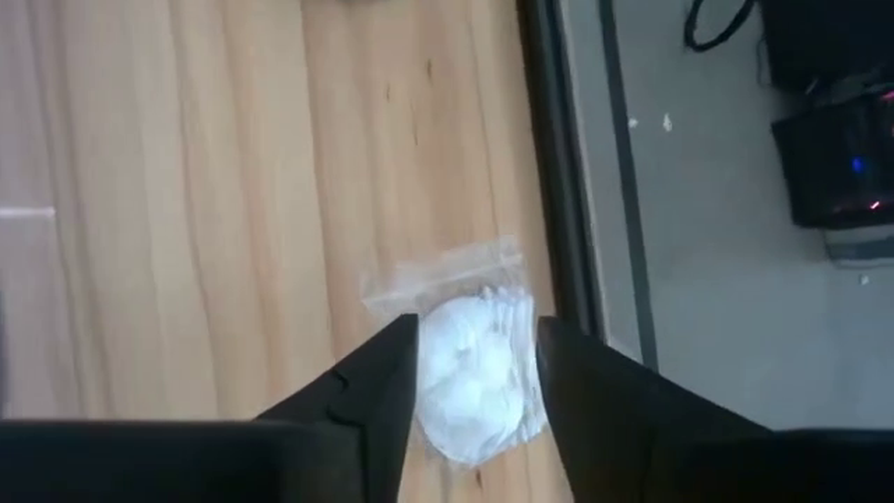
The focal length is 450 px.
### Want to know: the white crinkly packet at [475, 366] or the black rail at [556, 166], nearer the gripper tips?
the white crinkly packet

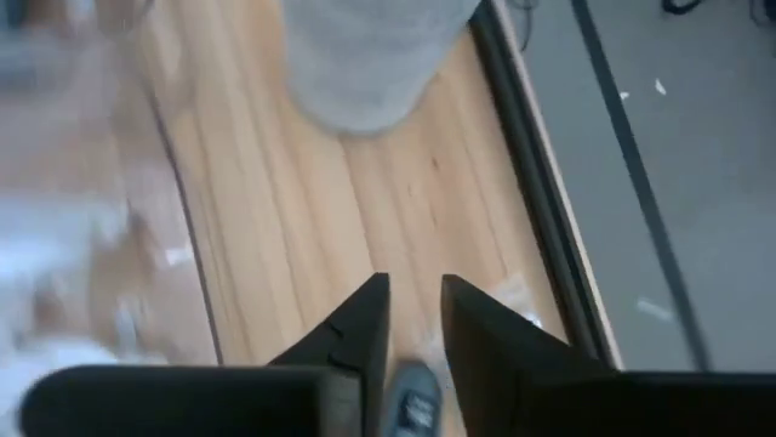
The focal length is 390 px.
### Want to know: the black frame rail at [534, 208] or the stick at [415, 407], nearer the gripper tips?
the stick

